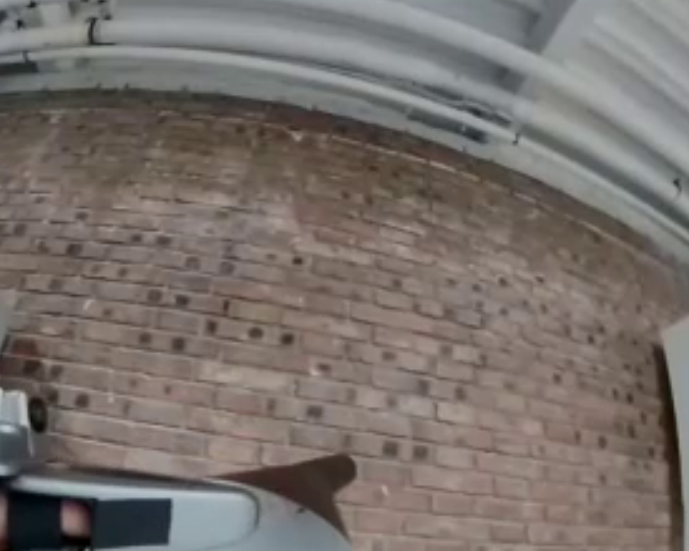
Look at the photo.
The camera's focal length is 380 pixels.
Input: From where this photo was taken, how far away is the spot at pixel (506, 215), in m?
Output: It's roughly 1.461 m from the lens.
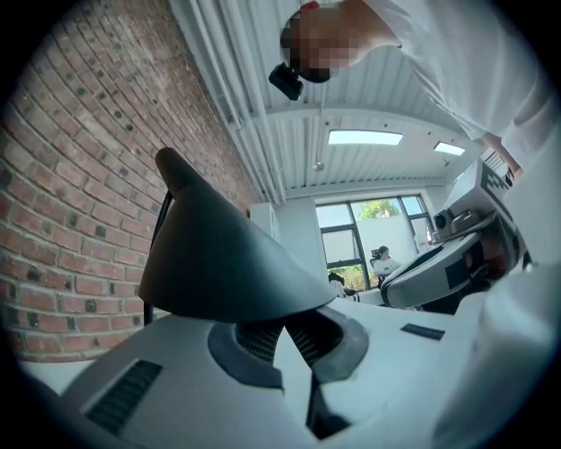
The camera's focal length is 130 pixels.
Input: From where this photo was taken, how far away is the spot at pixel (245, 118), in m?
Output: It's roughly 1.172 m from the lens.
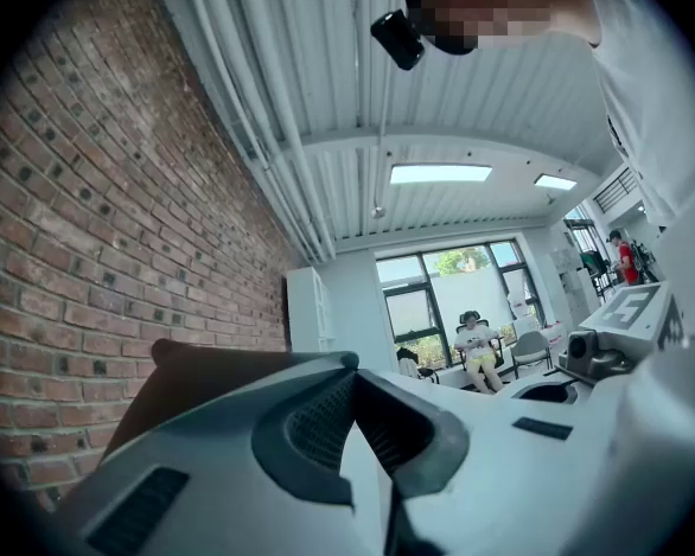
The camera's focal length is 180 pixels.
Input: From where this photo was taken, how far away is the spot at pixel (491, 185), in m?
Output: It's roughly 2.153 m from the lens.
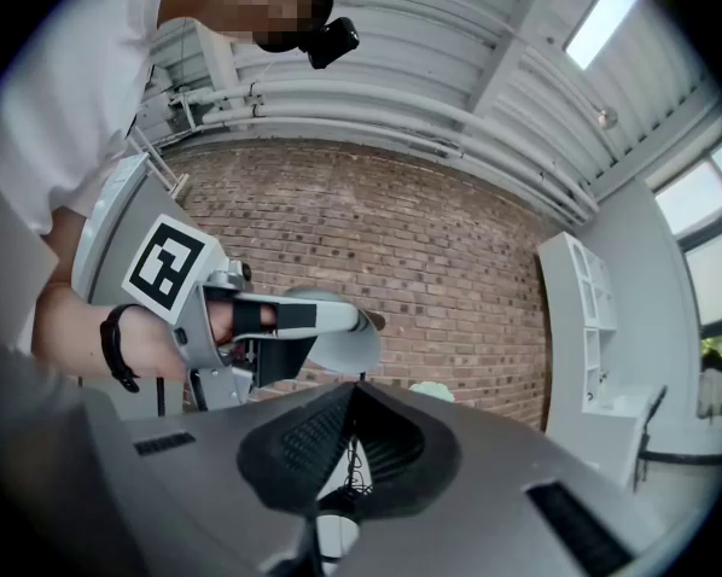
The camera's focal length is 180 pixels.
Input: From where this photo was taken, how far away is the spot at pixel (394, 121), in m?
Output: It's roughly 0.967 m from the lens.
